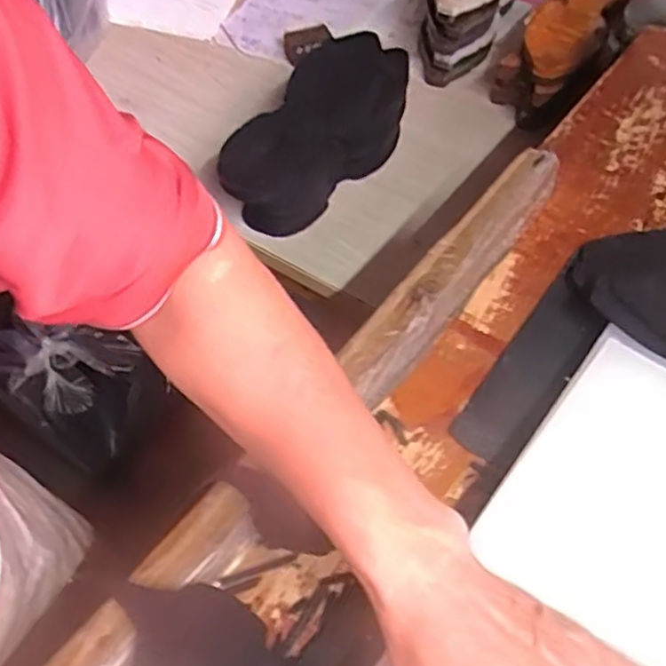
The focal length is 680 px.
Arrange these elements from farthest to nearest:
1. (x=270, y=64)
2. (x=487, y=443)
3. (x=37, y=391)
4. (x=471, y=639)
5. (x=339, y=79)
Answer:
1. (x=37, y=391)
2. (x=270, y=64)
3. (x=339, y=79)
4. (x=487, y=443)
5. (x=471, y=639)

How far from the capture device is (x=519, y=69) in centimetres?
88.2

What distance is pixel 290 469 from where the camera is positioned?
12.85 inches

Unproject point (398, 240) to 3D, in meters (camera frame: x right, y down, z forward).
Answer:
(0.078, -0.111, 0.813)

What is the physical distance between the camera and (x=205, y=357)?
341 mm

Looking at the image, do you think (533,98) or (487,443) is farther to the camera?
(533,98)

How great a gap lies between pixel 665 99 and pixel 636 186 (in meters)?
0.129

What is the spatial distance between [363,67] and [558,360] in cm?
53.3

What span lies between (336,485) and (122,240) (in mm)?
147

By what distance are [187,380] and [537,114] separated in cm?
70.4

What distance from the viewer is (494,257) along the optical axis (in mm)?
539

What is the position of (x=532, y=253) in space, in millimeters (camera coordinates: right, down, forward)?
(160, -64, 545)

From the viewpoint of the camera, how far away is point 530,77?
872 millimetres

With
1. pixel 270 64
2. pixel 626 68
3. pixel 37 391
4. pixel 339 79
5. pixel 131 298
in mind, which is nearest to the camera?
pixel 131 298

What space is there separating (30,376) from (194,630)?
1.004 meters

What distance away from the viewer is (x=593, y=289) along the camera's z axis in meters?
0.480

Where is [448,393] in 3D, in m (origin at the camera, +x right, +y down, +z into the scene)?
(0.080, 0.042, 0.470)

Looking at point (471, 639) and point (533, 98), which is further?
point (533, 98)

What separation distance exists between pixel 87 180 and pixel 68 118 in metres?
0.024

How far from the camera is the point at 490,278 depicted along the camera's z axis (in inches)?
20.70

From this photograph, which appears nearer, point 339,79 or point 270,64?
point 339,79

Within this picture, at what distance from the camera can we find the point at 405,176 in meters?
0.873

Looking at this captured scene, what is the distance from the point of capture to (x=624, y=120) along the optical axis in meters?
0.627
